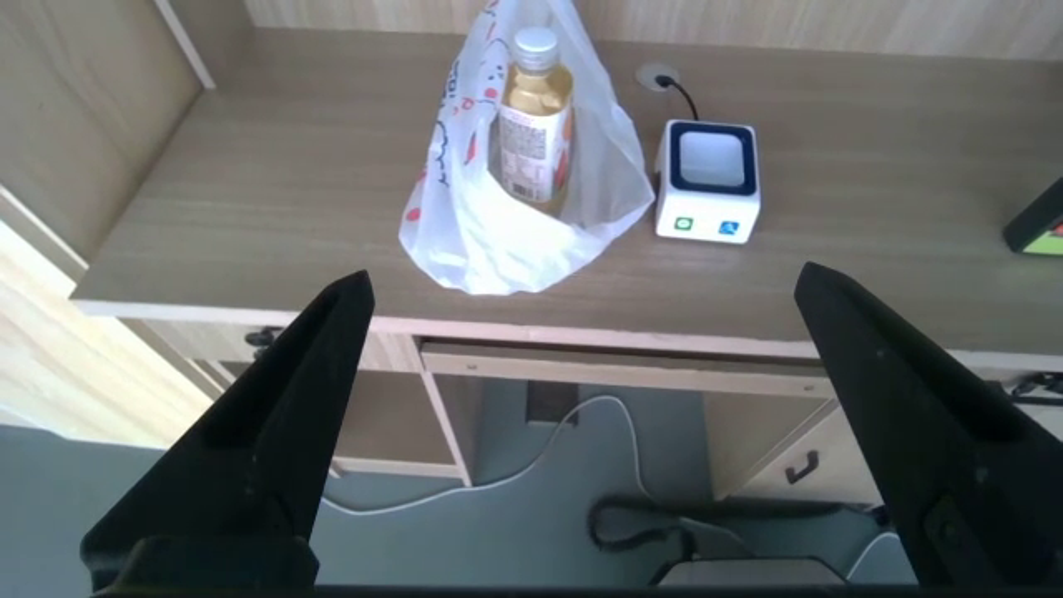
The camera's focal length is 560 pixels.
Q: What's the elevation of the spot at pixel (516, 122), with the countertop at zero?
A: 4.3in.
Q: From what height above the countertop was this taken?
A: 17.2in.
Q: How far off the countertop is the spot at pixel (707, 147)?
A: 2.4in.
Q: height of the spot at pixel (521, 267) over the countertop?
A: 2.2in.
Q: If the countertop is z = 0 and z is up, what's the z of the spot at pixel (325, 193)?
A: 0.0in.
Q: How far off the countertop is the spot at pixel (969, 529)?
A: 14.1in.
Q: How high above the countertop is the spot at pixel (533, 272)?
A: 2.0in.
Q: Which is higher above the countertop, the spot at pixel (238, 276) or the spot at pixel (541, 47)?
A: The spot at pixel (541, 47).
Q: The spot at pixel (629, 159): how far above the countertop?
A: 2.5in.
